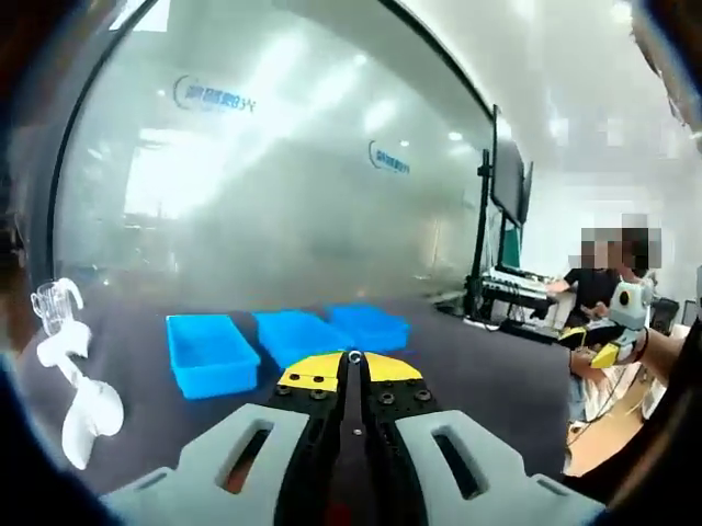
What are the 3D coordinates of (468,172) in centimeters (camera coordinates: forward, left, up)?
(136.4, -73.9, 53.9)

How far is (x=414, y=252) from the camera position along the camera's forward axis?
1.017 m

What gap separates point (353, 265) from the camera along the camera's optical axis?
789 mm

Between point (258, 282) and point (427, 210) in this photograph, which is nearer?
point (258, 282)

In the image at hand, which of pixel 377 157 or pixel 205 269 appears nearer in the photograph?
pixel 205 269

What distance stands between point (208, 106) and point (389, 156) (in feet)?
2.118

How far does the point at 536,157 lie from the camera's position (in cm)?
227.9

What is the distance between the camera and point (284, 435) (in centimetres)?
4.8

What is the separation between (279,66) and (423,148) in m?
0.725

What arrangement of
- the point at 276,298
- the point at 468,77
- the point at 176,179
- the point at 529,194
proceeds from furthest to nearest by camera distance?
the point at 468,77 → the point at 529,194 → the point at 276,298 → the point at 176,179

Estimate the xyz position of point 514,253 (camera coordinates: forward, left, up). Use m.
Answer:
(1.224, -0.984, 0.000)

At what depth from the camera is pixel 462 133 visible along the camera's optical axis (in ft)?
4.130

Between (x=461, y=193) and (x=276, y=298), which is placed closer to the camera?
(x=276, y=298)

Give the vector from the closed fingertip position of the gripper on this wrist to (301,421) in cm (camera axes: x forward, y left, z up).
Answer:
(-6.9, 1.4, 0.0)

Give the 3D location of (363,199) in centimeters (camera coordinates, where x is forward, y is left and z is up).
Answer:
(77.3, -2.0, 18.1)

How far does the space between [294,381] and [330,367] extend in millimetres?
18

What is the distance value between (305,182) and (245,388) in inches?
20.76

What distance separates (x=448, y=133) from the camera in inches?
44.09

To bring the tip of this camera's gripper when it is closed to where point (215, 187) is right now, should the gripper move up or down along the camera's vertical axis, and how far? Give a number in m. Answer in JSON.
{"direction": "up", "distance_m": 0.204}

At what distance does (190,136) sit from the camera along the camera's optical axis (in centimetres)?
38.5

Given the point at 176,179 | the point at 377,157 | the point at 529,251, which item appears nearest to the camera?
the point at 176,179

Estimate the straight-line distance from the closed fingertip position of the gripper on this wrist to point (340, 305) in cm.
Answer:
66.4

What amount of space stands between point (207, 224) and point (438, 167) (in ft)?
3.409

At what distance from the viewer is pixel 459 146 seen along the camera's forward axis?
1.231m

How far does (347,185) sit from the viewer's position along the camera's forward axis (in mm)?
717

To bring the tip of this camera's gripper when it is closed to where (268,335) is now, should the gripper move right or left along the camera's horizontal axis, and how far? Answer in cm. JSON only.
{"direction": "left", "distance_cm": 14.5}

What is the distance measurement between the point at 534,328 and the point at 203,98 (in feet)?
3.696
